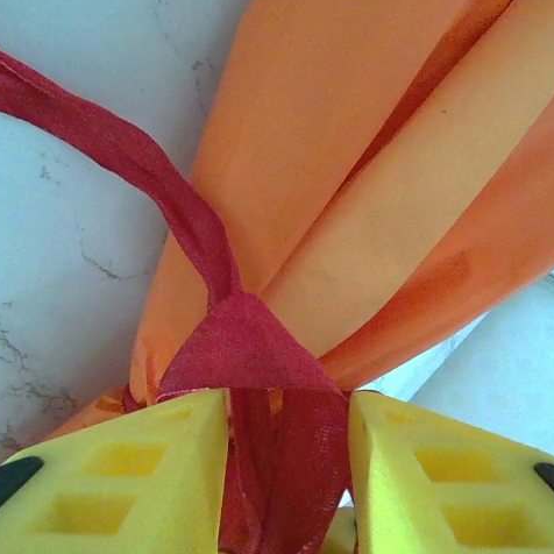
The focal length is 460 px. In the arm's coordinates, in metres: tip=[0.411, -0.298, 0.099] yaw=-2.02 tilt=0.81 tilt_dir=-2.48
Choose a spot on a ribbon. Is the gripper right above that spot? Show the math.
Ribbon: at (263, 345)
Spot straight below the gripper: (289, 414)
Gap right in the picture ≈ 0.004 m
Gap up in the picture ≈ 0.010 m
Picture right, in the arm's axes = (cos(yaw), sin(yaw)) = (cos(-2.02), sin(-2.02)) = (-0.434, -0.901)
Picture up, in the arm's axes = (-sin(yaw), cos(yaw)) = (0.901, -0.434)
Move = gap right · picture right + gap up · picture up = 0.004 · (-0.434, -0.901) + 0.010 · (0.901, -0.434) = (0.007, -0.008) m
Goal = tip + move = (0.411, -0.298) + (0.007, -0.008) = (0.418, -0.306) m
Distance to move = √(0.007² + (-0.008)²) = 0.011 m
Lined up (within 0.02 m)? 0.011 < 0.02, so yes
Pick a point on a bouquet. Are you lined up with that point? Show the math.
Bouquet: at (439, 171)
Spot straight below the gripper: (289, 414)
Gap right in the picture ≈ 0.071 m
Gap up in the picture ≈ 0.018 m
Picture right, in the arm's axes = (cos(yaw), sin(yaw)) = (cos(-2.02), sin(-2.02)) = (-0.434, -0.901)
Picture up, in the arm's axes = (-sin(yaw), cos(yaw)) = (0.901, -0.434)
Move = gap right · picture right + gap up · picture up = 0.071 · (-0.434, -0.901) + 0.018 · (0.901, -0.434) = (-0.015, -0.072) m
Goal = tip + move = (0.411, -0.298) + (-0.015, -0.072) = (0.396, -0.370) m
Distance to move = √((-0.015)² + (-0.072)²) = 0.074 m
Lined up (within 0.02 m)? 0.074 ≥ 0.02, so no
